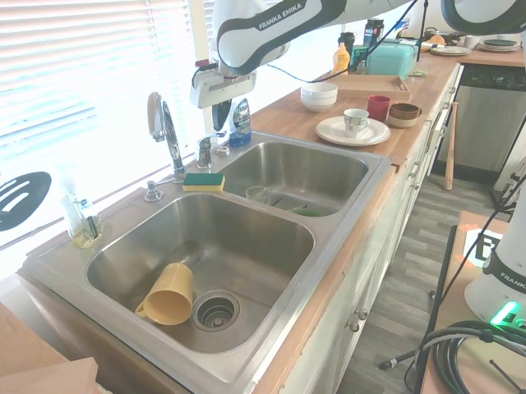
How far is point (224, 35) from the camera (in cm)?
60.0
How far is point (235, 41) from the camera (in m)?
0.59
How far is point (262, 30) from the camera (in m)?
0.57
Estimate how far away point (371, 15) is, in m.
0.55
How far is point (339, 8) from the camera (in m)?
0.52
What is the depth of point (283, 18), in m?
0.55
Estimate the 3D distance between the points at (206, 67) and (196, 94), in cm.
6.4
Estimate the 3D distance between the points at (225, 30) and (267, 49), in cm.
8.7
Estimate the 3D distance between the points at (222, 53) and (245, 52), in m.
0.05
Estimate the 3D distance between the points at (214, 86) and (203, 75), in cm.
4.2
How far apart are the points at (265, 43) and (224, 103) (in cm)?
28.0
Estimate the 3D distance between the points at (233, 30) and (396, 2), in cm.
27.7
